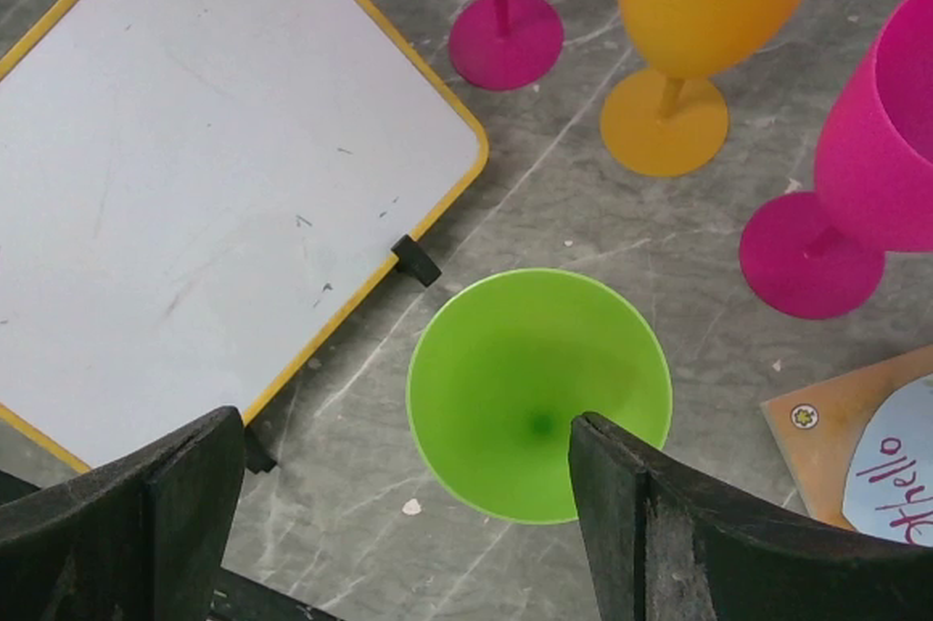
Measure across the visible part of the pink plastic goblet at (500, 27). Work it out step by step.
Physical span ≈ 7.1 cm
Endpoints: (454, 27), (562, 27)
Span in the image = 562 - 454 = 108 px
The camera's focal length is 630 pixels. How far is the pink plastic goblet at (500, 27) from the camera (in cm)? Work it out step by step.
Depth = focal length × physical span / span in the image = 630 × 7.1 / 108 = 41.4 cm
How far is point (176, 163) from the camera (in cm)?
33.3
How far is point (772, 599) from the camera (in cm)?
6.5
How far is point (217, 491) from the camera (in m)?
0.125
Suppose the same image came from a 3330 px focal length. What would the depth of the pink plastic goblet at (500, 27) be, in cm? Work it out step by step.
Depth = focal length × physical span / span in the image = 3330 × 7.1 / 108 = 218.9 cm
